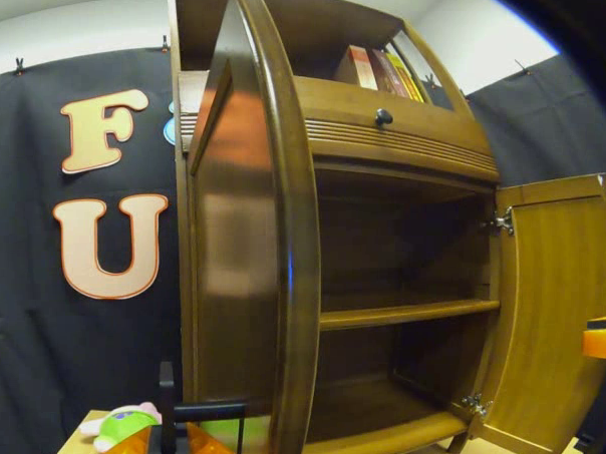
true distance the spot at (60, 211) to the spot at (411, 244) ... 97 centimeters.
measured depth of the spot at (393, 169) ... 47 centimeters.
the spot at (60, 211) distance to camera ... 70 centimeters.
